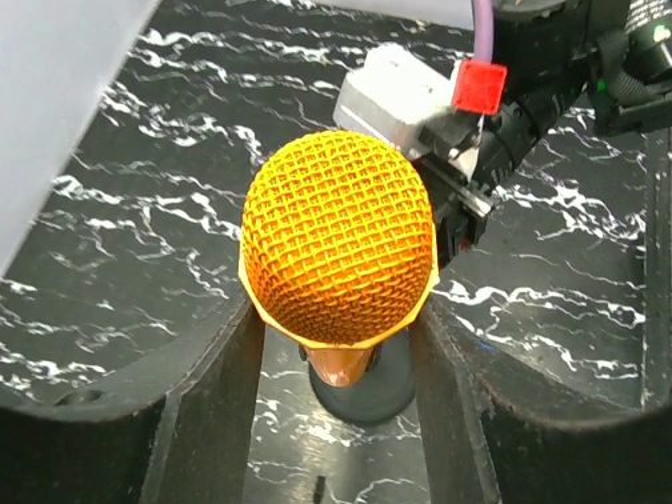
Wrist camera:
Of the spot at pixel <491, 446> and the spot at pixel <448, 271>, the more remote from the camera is the spot at pixel <448, 271>.
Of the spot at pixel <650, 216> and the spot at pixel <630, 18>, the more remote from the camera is the spot at pixel <650, 216>.
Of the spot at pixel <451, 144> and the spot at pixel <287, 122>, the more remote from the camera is the spot at pixel <287, 122>.
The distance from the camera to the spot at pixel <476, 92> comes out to 20.2 cm.
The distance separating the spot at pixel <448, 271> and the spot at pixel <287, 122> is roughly 28.2 cm.
